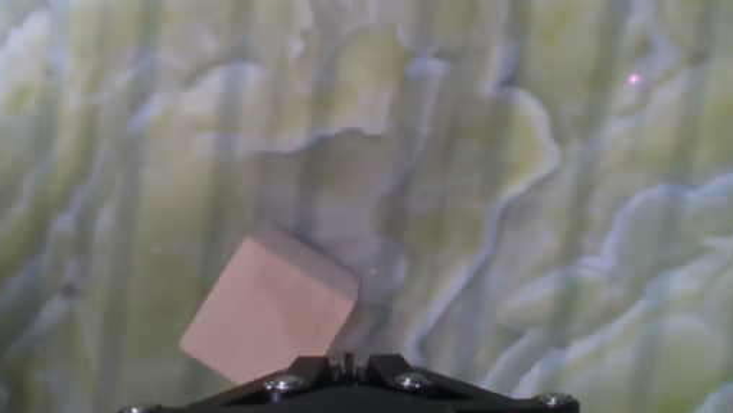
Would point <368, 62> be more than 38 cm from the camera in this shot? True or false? False.
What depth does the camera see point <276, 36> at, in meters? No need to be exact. The camera is 0.28 m from point <276, 36>.
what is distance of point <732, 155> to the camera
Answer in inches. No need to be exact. Around 11 in.
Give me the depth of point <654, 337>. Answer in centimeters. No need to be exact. Point <654, 337> sits about 29 cm away.
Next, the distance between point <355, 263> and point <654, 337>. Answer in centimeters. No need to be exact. They're about 14 cm apart.
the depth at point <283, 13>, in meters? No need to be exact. The camera is 0.28 m from point <283, 13>.
